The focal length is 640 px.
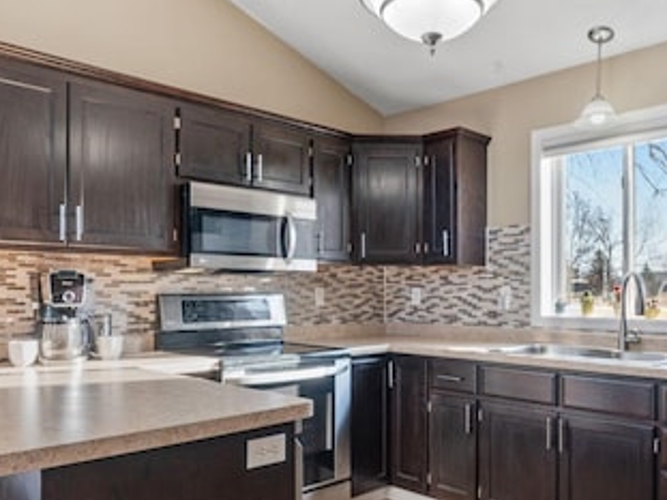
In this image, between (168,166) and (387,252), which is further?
(387,252)

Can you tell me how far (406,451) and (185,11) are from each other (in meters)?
2.72

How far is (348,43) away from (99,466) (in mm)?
3120

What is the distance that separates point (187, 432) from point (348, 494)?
218 cm

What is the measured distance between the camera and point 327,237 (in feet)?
12.7

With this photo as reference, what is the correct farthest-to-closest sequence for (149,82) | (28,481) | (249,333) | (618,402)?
(249,333), (149,82), (618,402), (28,481)

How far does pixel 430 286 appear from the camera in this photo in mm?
4287

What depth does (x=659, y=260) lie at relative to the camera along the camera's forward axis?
10.8 feet

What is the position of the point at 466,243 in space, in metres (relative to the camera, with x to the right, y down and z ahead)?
(0.83, -0.03, 3.88)

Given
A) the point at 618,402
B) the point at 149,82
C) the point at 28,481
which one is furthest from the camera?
the point at 149,82

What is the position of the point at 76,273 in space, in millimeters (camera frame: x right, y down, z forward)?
(-1185, 119, 3083)

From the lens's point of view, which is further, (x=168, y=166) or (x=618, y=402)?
(x=168, y=166)

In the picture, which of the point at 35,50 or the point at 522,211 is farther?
the point at 522,211

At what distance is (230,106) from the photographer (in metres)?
3.41

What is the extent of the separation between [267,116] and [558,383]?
6.77 feet

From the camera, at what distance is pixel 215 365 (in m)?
2.93

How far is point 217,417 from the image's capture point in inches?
58.8

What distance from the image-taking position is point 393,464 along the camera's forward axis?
3.61m

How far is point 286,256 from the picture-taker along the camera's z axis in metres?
3.54

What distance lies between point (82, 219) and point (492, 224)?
2.37 m

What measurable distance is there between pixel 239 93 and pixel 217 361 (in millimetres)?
1680

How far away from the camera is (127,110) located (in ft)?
10.1

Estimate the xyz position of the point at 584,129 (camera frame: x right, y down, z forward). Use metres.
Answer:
(1.43, -0.67, 3.54)
